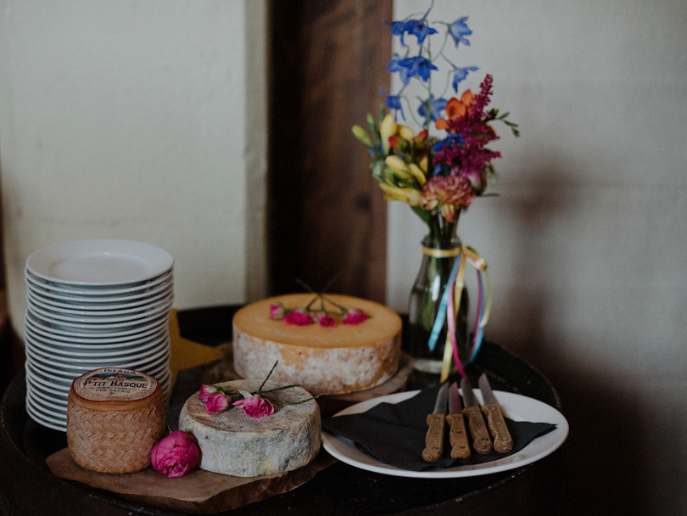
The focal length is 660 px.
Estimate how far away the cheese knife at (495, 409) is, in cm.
99.5
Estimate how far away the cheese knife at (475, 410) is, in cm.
100.2
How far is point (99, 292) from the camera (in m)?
0.99
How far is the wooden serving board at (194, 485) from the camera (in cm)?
84.9
